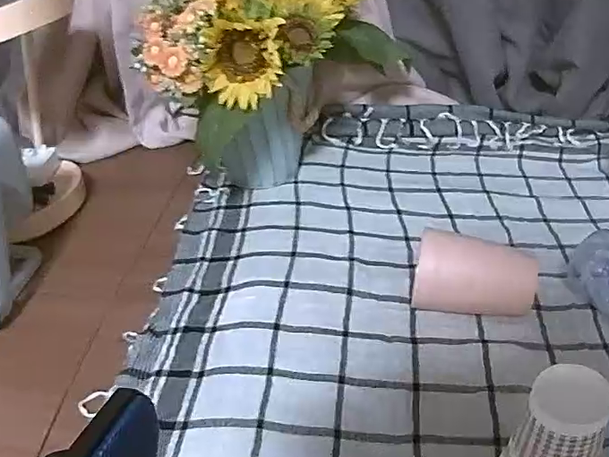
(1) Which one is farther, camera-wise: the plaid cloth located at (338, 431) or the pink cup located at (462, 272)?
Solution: The pink cup
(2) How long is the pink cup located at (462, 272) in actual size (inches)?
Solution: Approximately 4.2 in
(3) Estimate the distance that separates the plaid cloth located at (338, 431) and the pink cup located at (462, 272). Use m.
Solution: Approximately 0.169 m
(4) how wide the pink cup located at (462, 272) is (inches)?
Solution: Approximately 2.6 in
